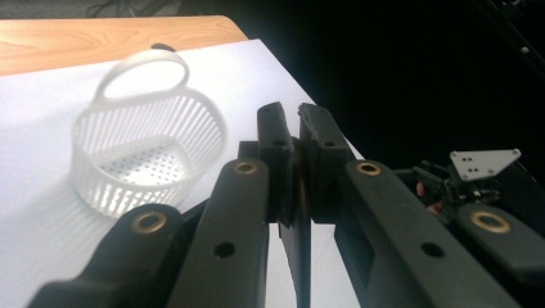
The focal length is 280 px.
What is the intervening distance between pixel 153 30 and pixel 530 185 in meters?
1.548

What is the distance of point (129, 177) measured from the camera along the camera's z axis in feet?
0.989

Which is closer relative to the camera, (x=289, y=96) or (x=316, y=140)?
(x=316, y=140)

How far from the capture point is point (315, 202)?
89mm

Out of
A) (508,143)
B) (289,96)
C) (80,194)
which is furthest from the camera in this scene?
(508,143)

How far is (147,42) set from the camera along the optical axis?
0.461m

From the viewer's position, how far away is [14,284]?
8.30 inches

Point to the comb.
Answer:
(296,250)

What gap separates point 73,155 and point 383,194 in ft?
0.809

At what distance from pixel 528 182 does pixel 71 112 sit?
1.614 m

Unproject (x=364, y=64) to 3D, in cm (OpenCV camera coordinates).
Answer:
(38.9, -37.1, 115.6)

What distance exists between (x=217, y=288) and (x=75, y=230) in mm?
270

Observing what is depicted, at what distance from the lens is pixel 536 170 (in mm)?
1117

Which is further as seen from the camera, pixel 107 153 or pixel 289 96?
pixel 289 96

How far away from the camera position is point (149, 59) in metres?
0.219

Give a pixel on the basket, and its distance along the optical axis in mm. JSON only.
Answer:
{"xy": [148, 157], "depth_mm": 327}

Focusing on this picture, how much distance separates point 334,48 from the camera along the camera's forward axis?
117.5 cm

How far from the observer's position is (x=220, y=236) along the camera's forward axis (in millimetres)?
56

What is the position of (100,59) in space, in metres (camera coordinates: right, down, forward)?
(-0.241, -0.133, 0.390)
